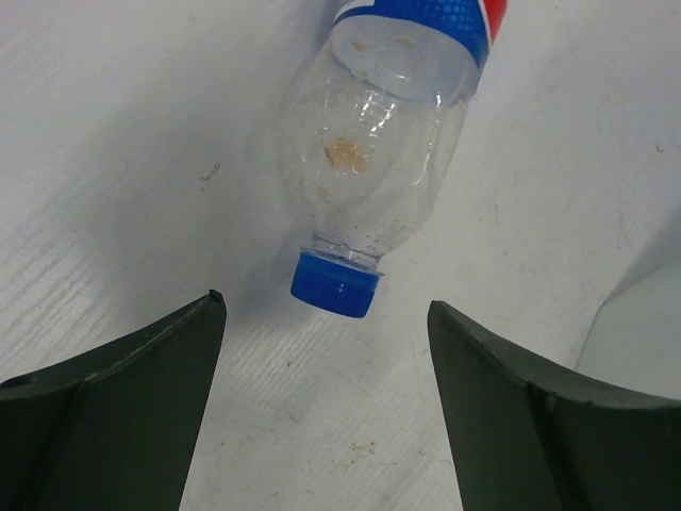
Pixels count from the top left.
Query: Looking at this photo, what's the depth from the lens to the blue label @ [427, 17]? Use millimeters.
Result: 124
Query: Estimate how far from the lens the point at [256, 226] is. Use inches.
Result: 6.7
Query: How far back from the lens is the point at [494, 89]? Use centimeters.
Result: 20.2
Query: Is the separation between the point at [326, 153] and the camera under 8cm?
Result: no
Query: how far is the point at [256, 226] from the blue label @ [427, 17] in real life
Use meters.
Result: 0.096
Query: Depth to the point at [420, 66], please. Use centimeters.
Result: 13.2
